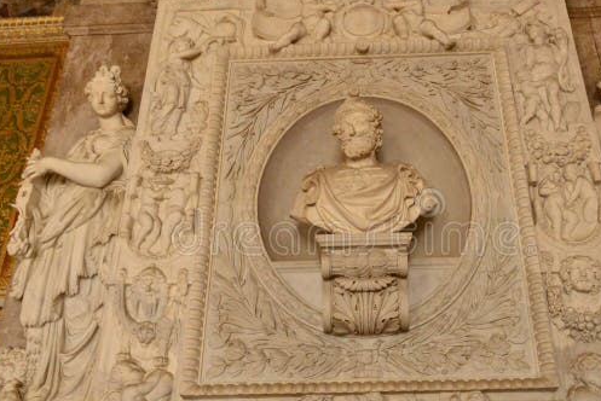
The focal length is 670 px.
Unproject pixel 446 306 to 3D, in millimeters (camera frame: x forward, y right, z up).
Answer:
(3670, 818, -591)

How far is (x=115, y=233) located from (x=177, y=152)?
2.09 ft

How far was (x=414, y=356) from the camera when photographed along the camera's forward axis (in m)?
3.53

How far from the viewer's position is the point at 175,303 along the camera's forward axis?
12.6ft

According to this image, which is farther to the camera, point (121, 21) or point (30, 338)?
point (121, 21)

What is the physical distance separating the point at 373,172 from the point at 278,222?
72cm

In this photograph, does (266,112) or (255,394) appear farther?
(266,112)

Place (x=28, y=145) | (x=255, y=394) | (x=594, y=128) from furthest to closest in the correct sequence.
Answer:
(x=28, y=145) > (x=594, y=128) > (x=255, y=394)

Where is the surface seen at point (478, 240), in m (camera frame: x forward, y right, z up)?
(3.84, 1.04, -0.24)

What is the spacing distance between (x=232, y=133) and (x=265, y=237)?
0.70 m

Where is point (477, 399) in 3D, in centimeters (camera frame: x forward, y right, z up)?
(332, 90, -101)

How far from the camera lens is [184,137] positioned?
4.42 meters

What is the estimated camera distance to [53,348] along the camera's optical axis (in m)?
3.97

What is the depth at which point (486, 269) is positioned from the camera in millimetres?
3749

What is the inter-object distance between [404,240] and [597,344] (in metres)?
1.18

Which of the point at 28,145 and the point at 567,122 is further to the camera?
the point at 28,145

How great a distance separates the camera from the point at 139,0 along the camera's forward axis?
5.49m

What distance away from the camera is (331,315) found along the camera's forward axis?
11.9 feet

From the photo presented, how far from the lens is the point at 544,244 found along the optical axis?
3.78 meters

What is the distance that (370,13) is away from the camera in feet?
15.5

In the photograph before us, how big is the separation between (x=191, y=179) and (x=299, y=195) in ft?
2.30

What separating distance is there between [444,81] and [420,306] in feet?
5.17

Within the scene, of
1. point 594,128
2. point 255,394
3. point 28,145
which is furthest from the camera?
point 28,145
